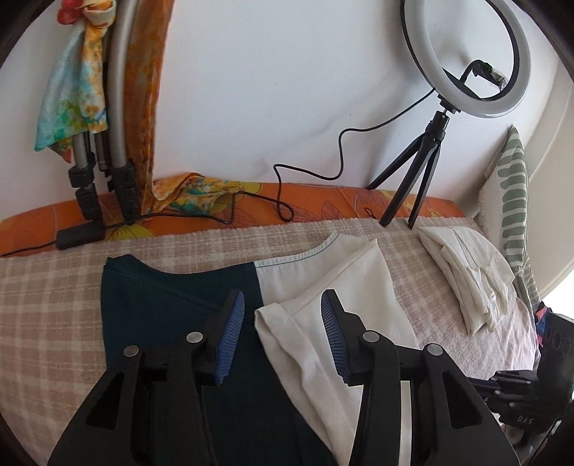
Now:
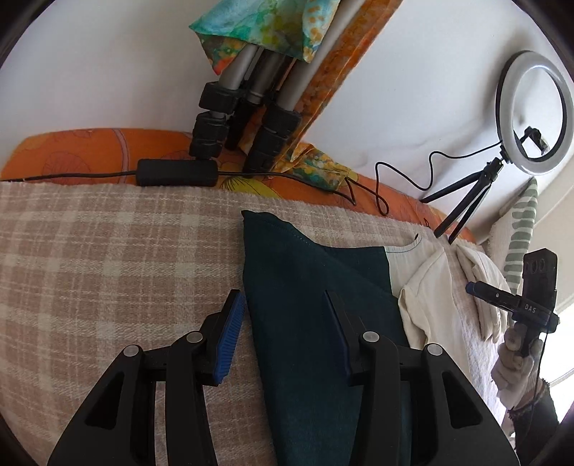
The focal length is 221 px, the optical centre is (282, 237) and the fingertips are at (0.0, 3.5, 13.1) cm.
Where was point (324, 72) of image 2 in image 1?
[143, 117]
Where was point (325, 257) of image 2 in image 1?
[157, 290]
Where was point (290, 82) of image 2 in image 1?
[111, 145]
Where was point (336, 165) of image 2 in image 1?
[226, 184]
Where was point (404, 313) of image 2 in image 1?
[266, 338]
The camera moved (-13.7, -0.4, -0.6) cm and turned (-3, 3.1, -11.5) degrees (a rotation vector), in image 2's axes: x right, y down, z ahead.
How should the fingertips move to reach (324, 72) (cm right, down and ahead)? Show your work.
Match in image 1: (143, 117)
Lens distortion: too large to triangulate
Estimated depth ≈ 13.6 cm
Right of the camera ≈ 3.3 cm
Down from the camera ≈ -13.0 cm
From the fingertips = (right, down, depth) - fingertips = (3.3, -13.0, 13.6) - (0.0, 3.5, 13.1) = (3.3, -16.5, 0.5) cm
Between the fingers? no
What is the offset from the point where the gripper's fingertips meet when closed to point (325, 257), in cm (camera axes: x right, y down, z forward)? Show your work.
Match in image 1: (157, 290)
Lens distortion: too large to triangulate
Estimated depth ≈ 15.1 cm
Right of the camera = (x - centre x) * depth / focal length = (325 - 282) * 15.1 / 221 = 2.9 cm
Down from the camera = (y - centre y) * depth / focal length = (257 - 237) * 15.1 / 221 = 1.4 cm
From the fingertips = (right, down, depth) - fingertips = (2.9, 1.4, 15.1) - (0.0, 3.5, 13.1) = (2.9, -2.1, 2.0) cm
Between the fingers? no
